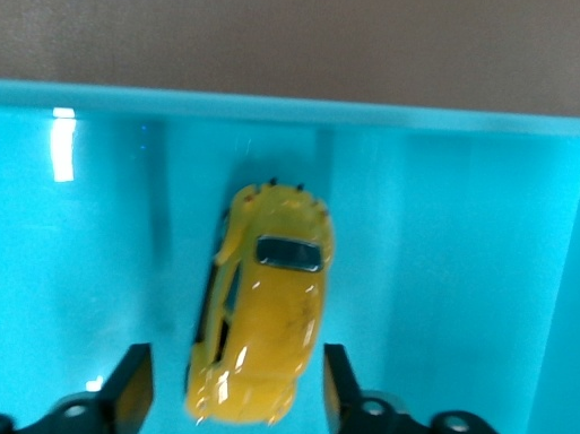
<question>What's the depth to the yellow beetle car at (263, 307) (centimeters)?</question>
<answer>15.8 cm</answer>
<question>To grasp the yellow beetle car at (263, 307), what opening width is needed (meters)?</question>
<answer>0.043 m</answer>
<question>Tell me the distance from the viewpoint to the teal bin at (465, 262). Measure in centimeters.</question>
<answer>21.5 cm</answer>
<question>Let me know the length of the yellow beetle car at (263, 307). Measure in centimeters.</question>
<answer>9.4 cm</answer>
